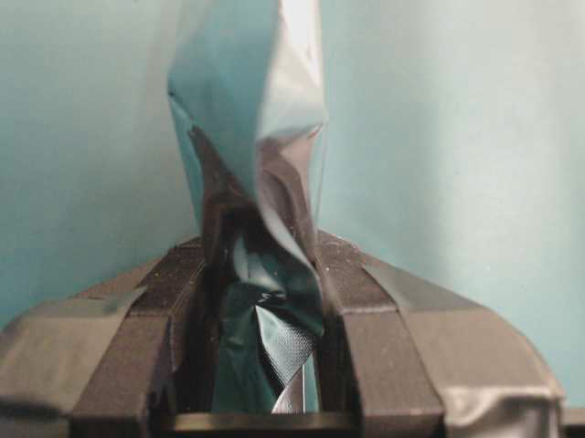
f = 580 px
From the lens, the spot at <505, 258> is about 5.7 inches away.
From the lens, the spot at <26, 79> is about 5.6 inches away.
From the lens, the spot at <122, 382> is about 2.9 inches away.
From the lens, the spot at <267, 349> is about 5.0 inches away.
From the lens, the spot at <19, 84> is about 5.6 inches away.
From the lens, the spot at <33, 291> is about 5.4 inches away.
